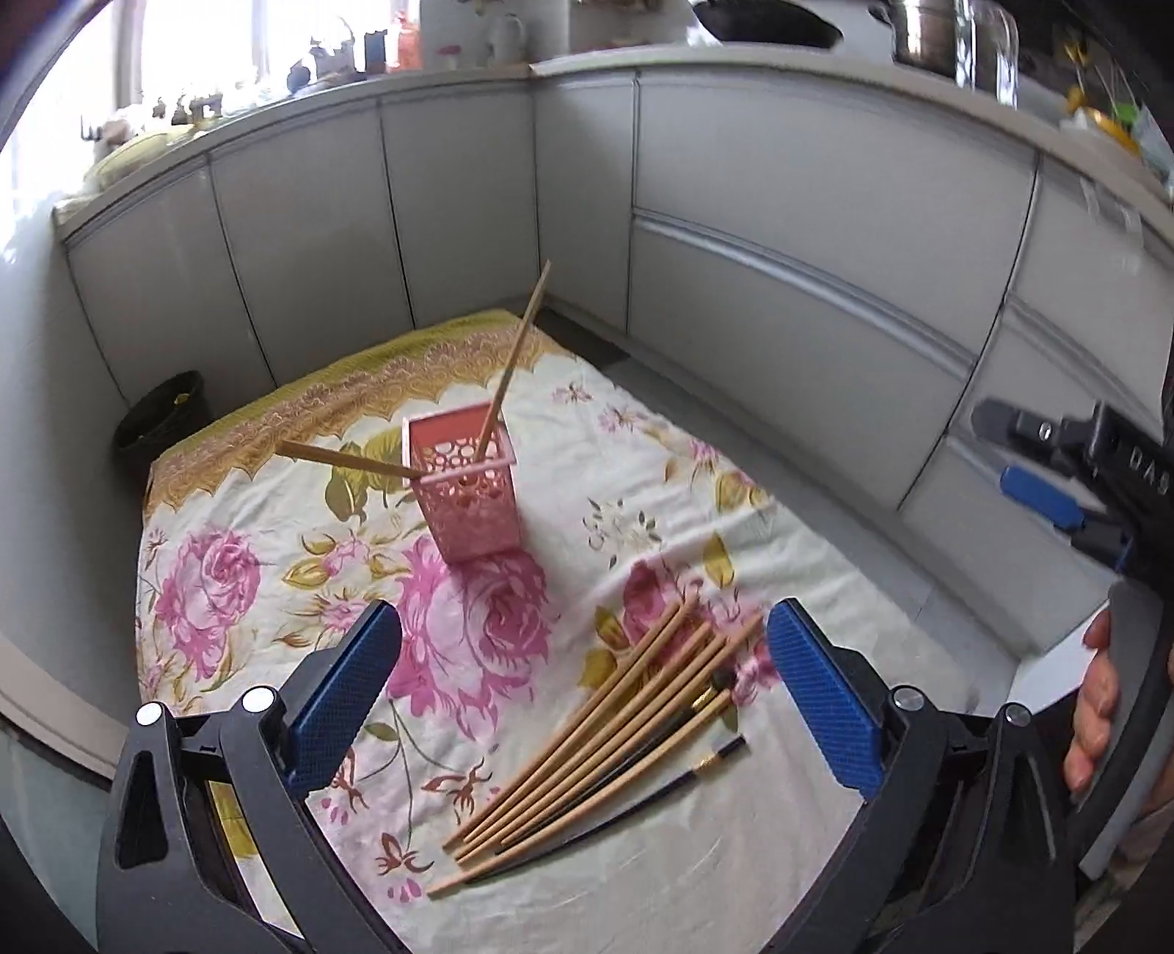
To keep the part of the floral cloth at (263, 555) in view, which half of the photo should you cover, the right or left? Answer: Right.
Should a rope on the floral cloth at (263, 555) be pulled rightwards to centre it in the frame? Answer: Yes.
